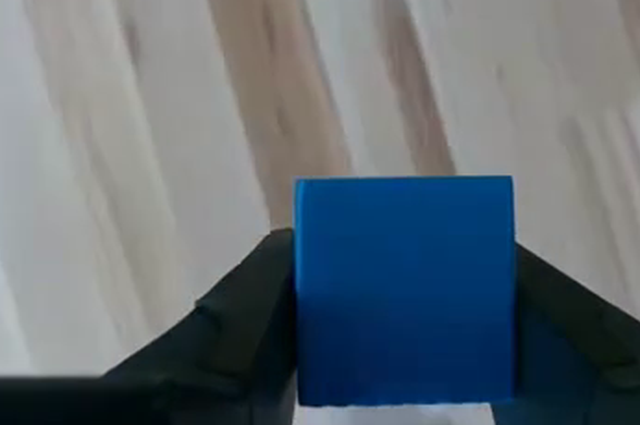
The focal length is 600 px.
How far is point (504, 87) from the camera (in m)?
0.270
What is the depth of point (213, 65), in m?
0.282
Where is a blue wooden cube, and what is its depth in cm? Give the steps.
Location: (406, 291)
Edge pixels: (404, 178), (408, 404)
Apparent size = sqrt((408 - 404)^2 + (404 - 178)^2) = 226 px
Actual size ≈ 3.1 cm
Distance = focal length * actual size / apparent size = 600 * 3.1 / 226 = 8.2 cm
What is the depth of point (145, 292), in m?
0.288
